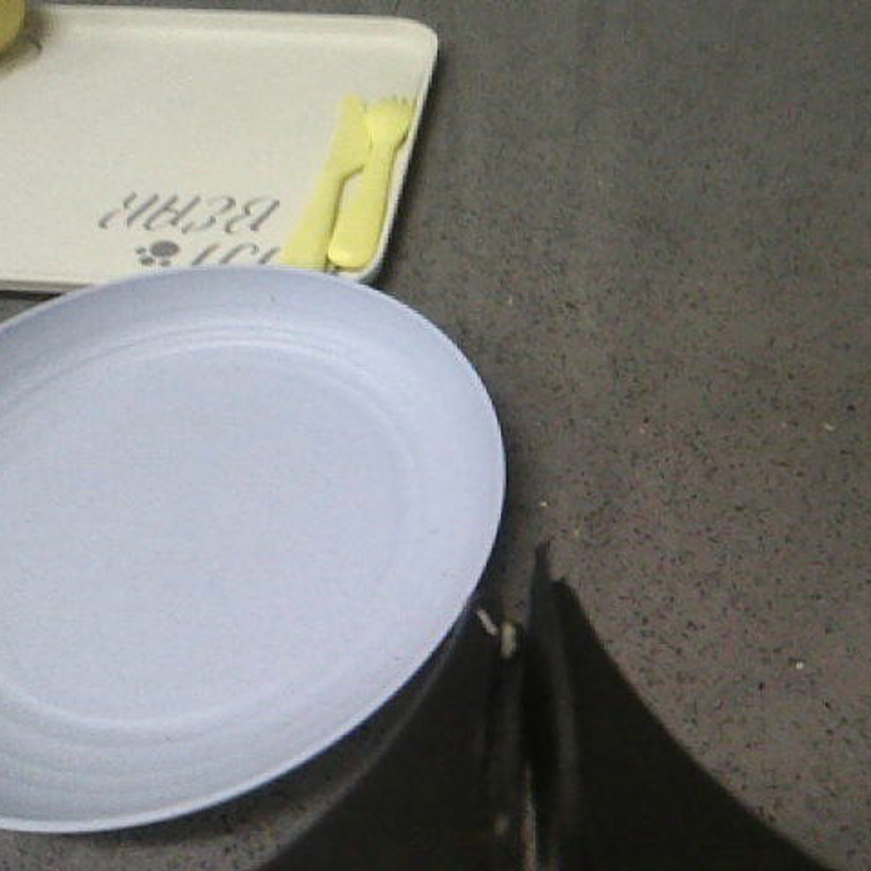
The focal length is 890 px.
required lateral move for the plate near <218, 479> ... left
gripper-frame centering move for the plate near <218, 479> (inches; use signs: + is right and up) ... [-4.4, -2.7]
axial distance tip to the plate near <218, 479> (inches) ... 8.1
